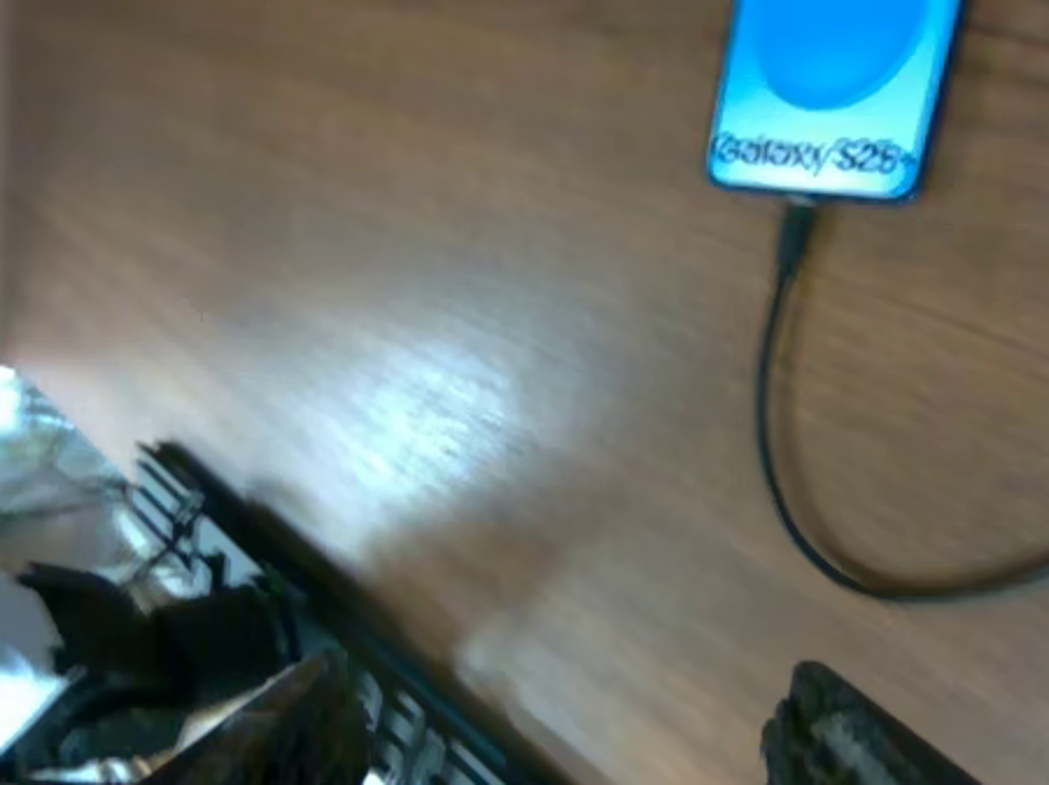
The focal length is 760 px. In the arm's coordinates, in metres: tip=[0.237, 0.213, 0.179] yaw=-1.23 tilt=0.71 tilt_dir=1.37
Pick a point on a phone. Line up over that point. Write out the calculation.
Phone: pixel (831, 80)
Spot straight below the gripper: (920, 486)
Offset right in the picture ≈ -0.031 m
Offset up in the picture ≈ 0.132 m
Picture right, in the arm's axes = (cos(yaw), sin(yaw)) = (cos(-1.23), sin(-1.23)) = (0.334, -0.942)
Picture up, in the arm's axes = (-sin(yaw), cos(yaw)) = (0.942, 0.334)
Move = offset right × picture right + offset up × picture up = -0.031 × (0.334, -0.942) + 0.132 × (0.942, 0.334) = (0.114, 0.073) m
New position = tip + move = (0.237, 0.213) + (0.114, 0.073) = (0.351, 0.286) m
Length of the move = √(0.114² + 0.073²) = 0.135 m
Lined up to begin with (within 0.02 m)? 0.135 ≥ 0.02, so no
